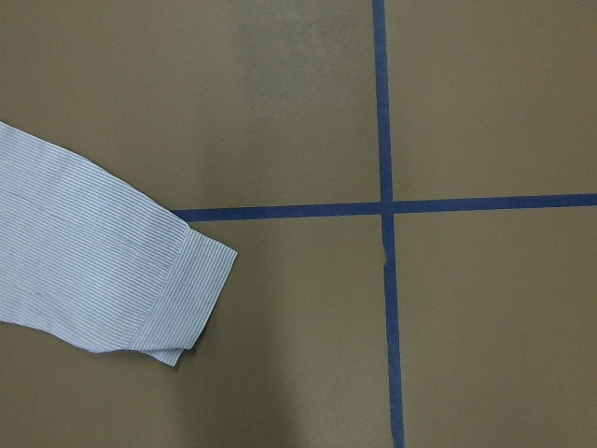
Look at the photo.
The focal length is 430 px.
Input: Is the surface at x=219, y=359 in excess of 21 cm from the lens? Answer yes or no.
Output: Yes.
Input: What is the distance between the surface at x=70, y=159 and the surface at x=64, y=256, measured point to point (centimeters)? Round it. Number only.
Output: 8
Input: does the surface at x=70, y=159 sit further than 75 cm away from the lens
Answer yes or no.
Output: No.
Input: Give me the range from the camera to the surface at x=20, y=78. (in centimeters) Round it. Number only.
Output: 36
Input: please estimate depth for the surface at x=64, y=256
(in centimeters) Round it. Number only.
Output: 36
Input: Find the distance between the surface at x=44, y=284 and the camera. (in centimeters) Round it. Number only.
Output: 35
Input: Please estimate how far the surface at x=219, y=359 lies from the surface at x=216, y=301. (in centimeters) Round it. Number only.
Output: 5
Input: Estimate the real-world distance between the surface at x=216, y=161 and the surface at x=44, y=284. (in centimeters) Round it. Number only.
Output: 17
